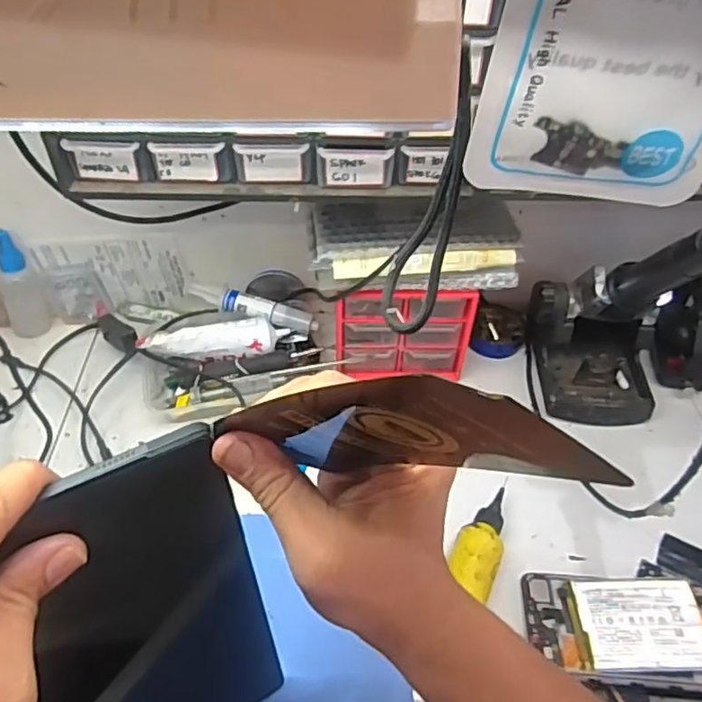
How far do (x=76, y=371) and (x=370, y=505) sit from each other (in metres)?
0.45

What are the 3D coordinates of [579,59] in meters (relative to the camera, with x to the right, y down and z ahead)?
(0.065, -0.083, 0.168)

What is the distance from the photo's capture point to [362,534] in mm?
244

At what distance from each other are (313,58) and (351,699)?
1.323 feet

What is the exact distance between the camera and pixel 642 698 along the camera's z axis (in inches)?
16.73

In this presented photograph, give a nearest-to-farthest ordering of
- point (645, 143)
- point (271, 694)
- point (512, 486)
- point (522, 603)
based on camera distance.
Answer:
point (645, 143) < point (271, 694) < point (522, 603) < point (512, 486)

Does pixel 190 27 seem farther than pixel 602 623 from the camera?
No

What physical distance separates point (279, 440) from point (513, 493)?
316mm

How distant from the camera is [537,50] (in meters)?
0.17

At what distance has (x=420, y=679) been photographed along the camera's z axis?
27.7 cm

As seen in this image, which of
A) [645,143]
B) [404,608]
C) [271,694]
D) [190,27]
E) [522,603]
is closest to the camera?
[190,27]

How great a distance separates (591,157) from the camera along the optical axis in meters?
0.19

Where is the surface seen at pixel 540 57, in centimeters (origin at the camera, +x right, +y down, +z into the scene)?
(5.3, -8.3, 16.6)

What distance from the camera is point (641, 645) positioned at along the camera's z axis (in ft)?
1.44

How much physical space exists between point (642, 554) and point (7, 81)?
523 millimetres

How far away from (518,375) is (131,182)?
0.40 m

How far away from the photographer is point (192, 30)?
0.508ft

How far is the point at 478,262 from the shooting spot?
0.50 m

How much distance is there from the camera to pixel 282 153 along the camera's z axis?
399 mm

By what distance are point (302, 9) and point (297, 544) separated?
0.19m

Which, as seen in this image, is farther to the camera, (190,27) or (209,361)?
(209,361)

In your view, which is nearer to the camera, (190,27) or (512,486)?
(190,27)

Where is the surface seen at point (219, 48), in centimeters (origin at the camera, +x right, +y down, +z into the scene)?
(-3.5, -8.0, 15.7)
